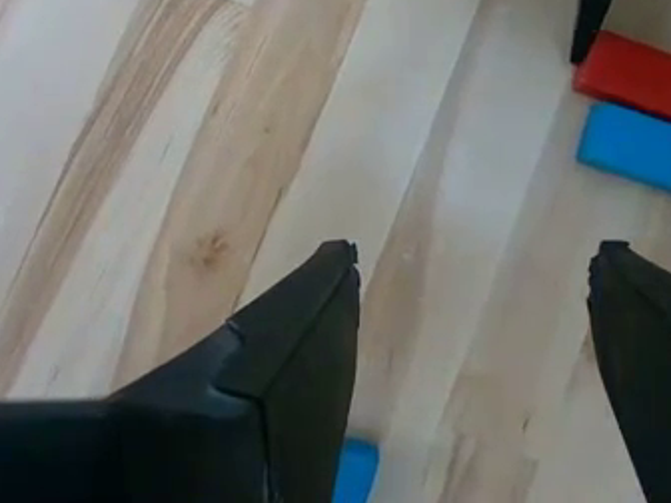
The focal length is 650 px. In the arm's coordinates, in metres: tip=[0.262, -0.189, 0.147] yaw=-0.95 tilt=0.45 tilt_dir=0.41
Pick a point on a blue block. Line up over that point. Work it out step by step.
Blue block: pixel (640, 148)
Going straight down, the gripper lands at: (404, 237)
Gap right in the picture ≈ 0.091 m
Gap up in the picture ≈ 0.034 m
Picture right, in the arm's axes = (cos(yaw), sin(yaw)) = (cos(-0.95), sin(-0.95)) = (0.582, -0.813)
Picture up, in the arm's axes = (-sin(yaw), cos(yaw)) = (0.813, 0.582)
Move = gap right * picture right + gap up * picture up = 0.091 * (0.582, -0.813) + 0.034 * (0.813, 0.582) = (0.081, -0.054) m
Target = tip + move = (0.262, -0.189) + (0.081, -0.054) = (0.343, -0.243) m
Distance to move = sqrt(0.081^2 + (-0.054)^2) = 0.097 m
Lined up before moving (within 0.02 m)? 0.097 >= 0.02, so no
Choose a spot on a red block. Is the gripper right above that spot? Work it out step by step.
Red block: pixel (632, 72)
Going straight down, the gripper lands at: (404, 237)
Gap right in the picture ≈ 0.090 m
Gap up in the picture ≈ 0.066 m
Picture right, in the arm's axes = (cos(yaw), sin(yaw)) = (cos(-0.95), sin(-0.95)) = (0.582, -0.813)
Picture up, in the arm's axes = (-sin(yaw), cos(yaw)) = (0.813, 0.582)
Move = gap right * picture right + gap up * picture up = 0.090 * (0.582, -0.813) + 0.066 * (0.813, 0.582) = (0.106, -0.035) m
Target = tip + move = (0.262, -0.189) + (0.106, -0.035) = (0.368, -0.224) m
Distance to move = sqrt(0.106^2 + (-0.035)^2) = 0.112 m
Lined up (within 0.02 m)? 0.112 >= 0.02, so no
